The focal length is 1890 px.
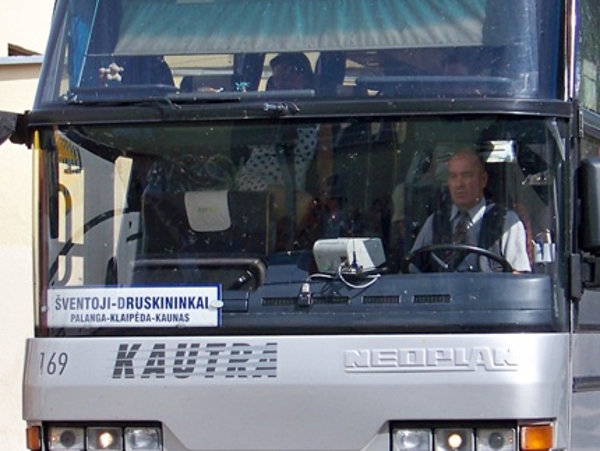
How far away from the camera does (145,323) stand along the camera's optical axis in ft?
27.4

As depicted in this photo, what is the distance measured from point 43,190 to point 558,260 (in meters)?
2.36

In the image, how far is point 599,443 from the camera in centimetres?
881

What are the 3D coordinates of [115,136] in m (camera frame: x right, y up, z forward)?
(-0.84, 0.40, 8.55)

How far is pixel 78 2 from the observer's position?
8824mm

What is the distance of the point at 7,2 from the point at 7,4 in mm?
33

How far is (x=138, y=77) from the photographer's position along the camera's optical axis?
28.3 ft

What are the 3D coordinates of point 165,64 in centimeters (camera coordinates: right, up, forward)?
(-61, 73, 862)

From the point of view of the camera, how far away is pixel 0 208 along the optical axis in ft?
57.1

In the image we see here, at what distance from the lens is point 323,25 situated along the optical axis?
335 inches

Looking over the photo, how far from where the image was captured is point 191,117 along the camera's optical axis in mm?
8429

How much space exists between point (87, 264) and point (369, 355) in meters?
1.40

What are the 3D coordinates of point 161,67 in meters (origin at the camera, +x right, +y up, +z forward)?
(-0.63, 0.72, 8.62)

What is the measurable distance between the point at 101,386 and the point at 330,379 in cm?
104

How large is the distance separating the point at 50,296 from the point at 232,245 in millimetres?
884

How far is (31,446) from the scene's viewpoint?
337 inches

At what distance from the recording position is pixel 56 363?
845cm

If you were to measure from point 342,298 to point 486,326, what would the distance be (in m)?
0.64
